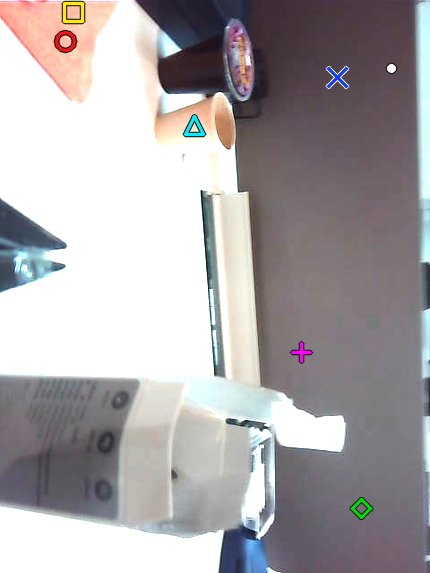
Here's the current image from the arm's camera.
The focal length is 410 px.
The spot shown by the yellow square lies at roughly 0.413 metres from the camera.
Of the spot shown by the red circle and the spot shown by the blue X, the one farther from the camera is the spot shown by the blue X.
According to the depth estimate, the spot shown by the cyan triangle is 0.536 metres from the camera.
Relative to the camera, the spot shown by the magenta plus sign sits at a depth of 0.791 metres.
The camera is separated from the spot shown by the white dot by 0.673 metres.
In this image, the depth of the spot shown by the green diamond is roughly 0.776 metres.
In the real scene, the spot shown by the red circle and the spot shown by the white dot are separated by 0.536 metres, point to point.
